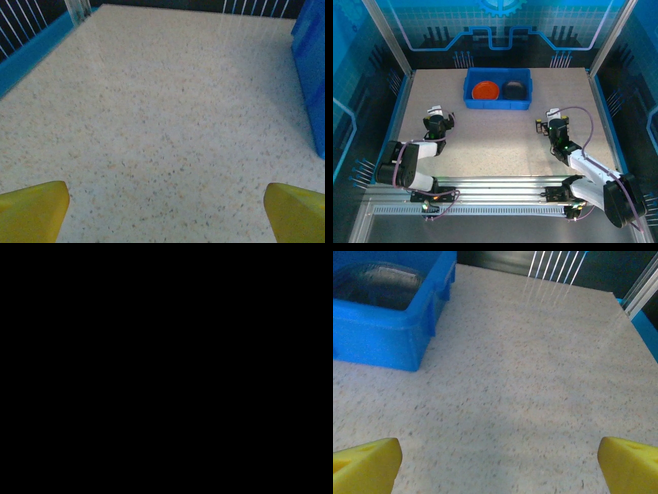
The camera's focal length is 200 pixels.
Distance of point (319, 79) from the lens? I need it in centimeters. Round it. around 20 centimetres
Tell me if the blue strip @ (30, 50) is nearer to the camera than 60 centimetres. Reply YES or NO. YES
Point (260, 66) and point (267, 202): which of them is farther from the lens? point (260, 66)
